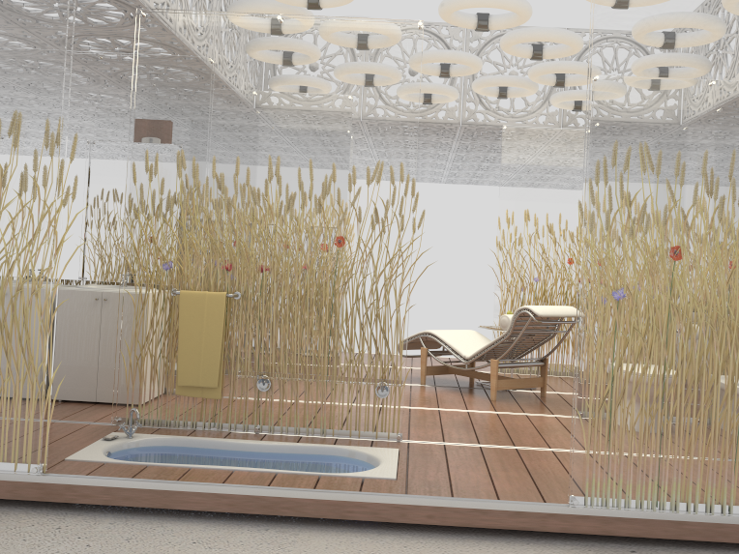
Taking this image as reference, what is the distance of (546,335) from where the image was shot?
288 inches

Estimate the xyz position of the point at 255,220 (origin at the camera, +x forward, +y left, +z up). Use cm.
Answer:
(533, 70, 35)

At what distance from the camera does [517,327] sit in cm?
704

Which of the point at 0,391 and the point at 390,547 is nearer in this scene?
the point at 390,547

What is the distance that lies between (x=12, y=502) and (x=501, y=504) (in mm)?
2369

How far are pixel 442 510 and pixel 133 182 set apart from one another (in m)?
2.79

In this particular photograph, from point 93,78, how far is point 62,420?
2.70 m

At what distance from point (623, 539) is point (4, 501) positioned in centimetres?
300

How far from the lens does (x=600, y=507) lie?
157 inches

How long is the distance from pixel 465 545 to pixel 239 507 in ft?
3.52

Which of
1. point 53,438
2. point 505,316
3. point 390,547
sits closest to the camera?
point 390,547

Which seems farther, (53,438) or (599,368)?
(53,438)

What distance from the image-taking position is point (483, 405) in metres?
6.85

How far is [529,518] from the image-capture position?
4.03 metres

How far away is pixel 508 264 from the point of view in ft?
29.4

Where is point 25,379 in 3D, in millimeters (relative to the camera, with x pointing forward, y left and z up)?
(4134, 1627, -483)

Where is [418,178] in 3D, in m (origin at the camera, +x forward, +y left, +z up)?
(16.86, -0.97, 1.95)

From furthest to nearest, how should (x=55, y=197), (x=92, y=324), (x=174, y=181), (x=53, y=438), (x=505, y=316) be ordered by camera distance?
(x=505, y=316)
(x=92, y=324)
(x=174, y=181)
(x=53, y=438)
(x=55, y=197)

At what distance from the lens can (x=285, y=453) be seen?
5038 mm

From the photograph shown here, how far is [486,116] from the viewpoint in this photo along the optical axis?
33.7 ft

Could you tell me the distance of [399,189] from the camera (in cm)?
527

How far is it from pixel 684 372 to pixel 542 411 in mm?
2806

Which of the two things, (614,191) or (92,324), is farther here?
(92,324)
